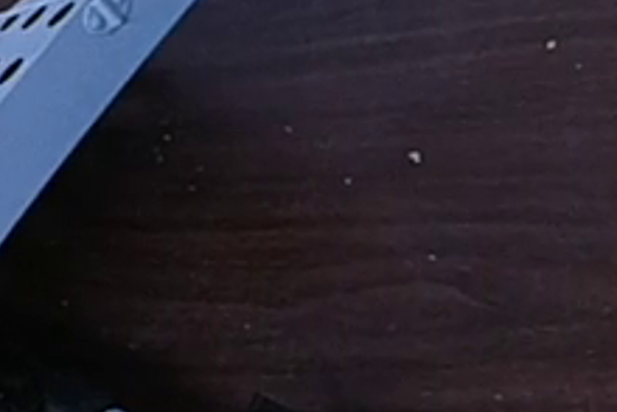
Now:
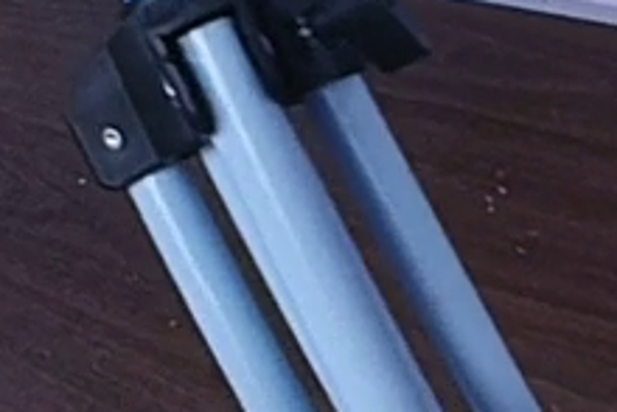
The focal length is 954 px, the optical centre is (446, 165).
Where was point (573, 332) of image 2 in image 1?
[250, 249]
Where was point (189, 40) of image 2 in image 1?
moved
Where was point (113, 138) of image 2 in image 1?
moved
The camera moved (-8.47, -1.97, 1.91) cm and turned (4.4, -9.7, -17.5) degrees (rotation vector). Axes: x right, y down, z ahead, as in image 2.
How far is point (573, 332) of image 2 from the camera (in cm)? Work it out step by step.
In image 1: (250, 249)
Lens distortion: small
With the camera's turn undone = (250, 249) rotated by (-4.4, 9.7, 17.5) degrees = (384, 282)
Shift in x = 384 − 573 = -189 px
Pixels from centre = 384 − 446 = -62 px
Depth = (focal length × move right − pixels from centre × move ahead) ÷ shift = (954 × (-8.47) − (-62) × 1.91) ÷ (-189) = (-8080.38 − (-118.42)) ÷ (-189) = -7961.96 ÷ (-189) = 42.1 cm
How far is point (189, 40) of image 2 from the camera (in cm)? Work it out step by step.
In image 1: it moved, so can't triangulate
Depth ≈ 15.6 cm
